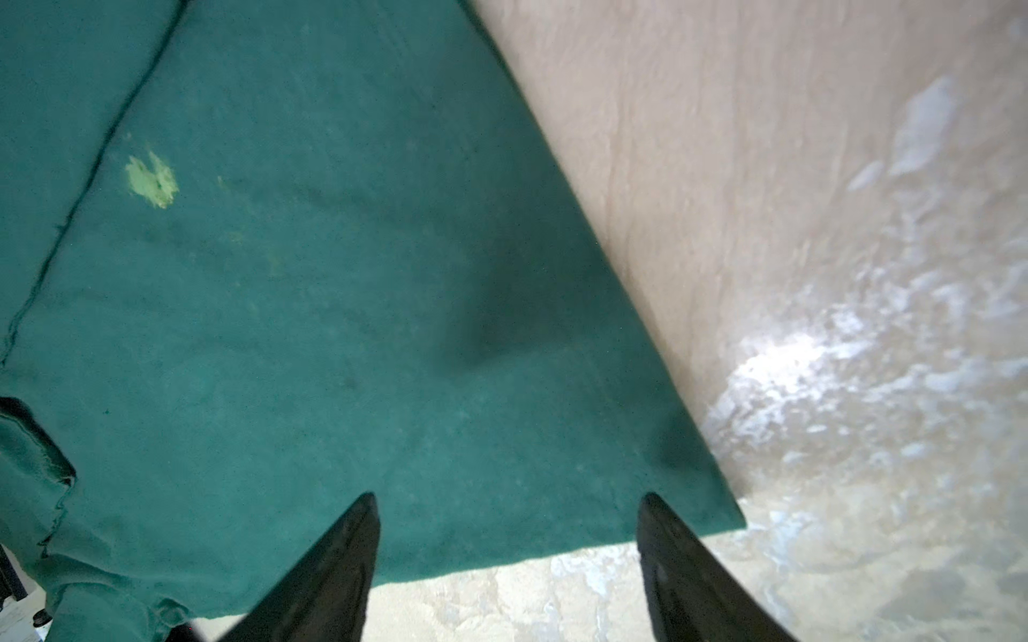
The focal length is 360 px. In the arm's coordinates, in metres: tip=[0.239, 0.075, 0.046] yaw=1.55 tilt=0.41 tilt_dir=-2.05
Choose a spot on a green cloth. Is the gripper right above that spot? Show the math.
Green cloth: at (365, 319)
Where the gripper would land: (538, 448)
Gap right in the picture ≈ -0.064 m
Gap up in the picture ≈ 0.038 m
Picture right, in the arm's axes = (cos(yaw), sin(yaw)) = (cos(1.55), sin(1.55)) = (0.021, 1.000)
Picture up, in the arm's axes = (-sin(yaw), cos(yaw)) = (-1.000, 0.021)
Move = gap right × picture right + gap up × picture up = -0.064 × (0.021, 1.000) + 0.038 × (-1.000, 0.021) = (-0.039, -0.063) m
Target = tip + move = (0.239, 0.075) + (-0.039, -0.063) = (0.200, 0.012) m
Distance to move = √((-0.039)² + (-0.063)²) = 0.074 m
Lined up (within 0.02 m)? 0.074 ≥ 0.02, so no
